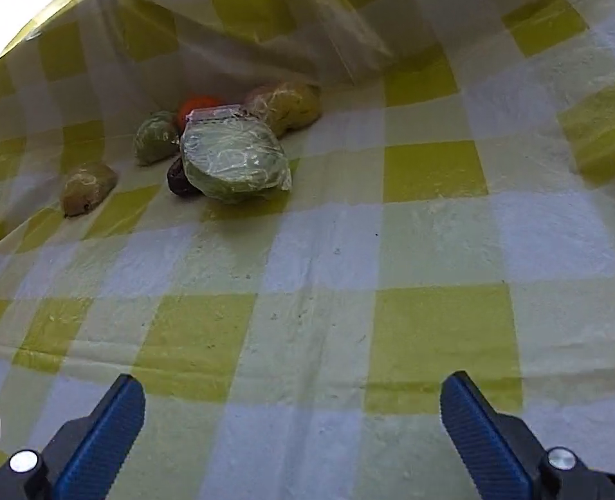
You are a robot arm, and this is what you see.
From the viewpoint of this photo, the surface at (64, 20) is 29.0 cm away.
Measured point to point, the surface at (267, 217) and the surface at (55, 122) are 31.6 cm apart.
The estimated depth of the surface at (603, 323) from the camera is 12.3 cm.
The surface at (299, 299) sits 17.7 cm from the camera.
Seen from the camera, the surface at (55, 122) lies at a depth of 36.1 cm.
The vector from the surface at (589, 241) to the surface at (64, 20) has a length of 45.2 cm.
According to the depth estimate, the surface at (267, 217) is 22.5 cm from the camera.
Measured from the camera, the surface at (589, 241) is 15.0 cm away.
